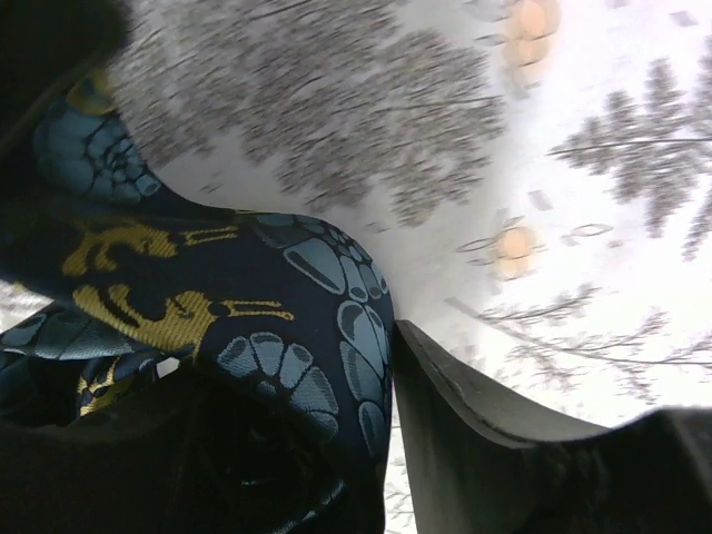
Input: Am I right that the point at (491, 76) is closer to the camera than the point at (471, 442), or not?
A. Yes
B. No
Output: B.
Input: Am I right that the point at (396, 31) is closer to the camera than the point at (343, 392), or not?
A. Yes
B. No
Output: B.
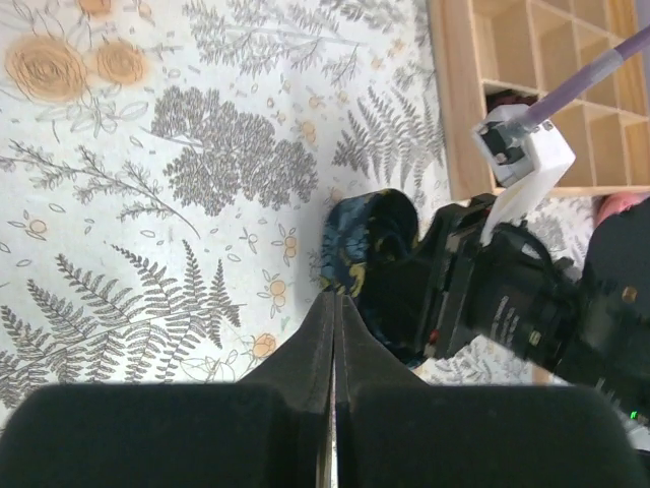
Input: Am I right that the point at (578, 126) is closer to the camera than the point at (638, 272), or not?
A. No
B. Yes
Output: A.
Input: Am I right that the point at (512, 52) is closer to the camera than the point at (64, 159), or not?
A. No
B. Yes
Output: A.
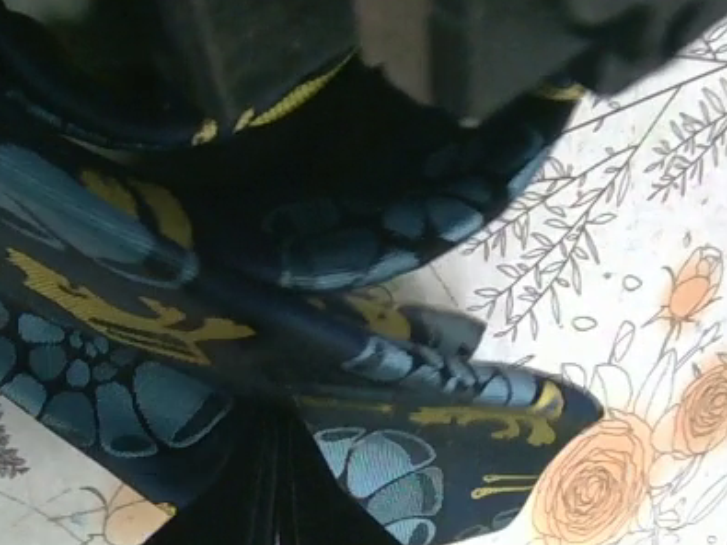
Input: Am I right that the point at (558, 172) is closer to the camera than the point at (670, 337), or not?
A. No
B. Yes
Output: B.
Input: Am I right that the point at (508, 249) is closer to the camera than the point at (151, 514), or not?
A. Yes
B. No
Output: B.
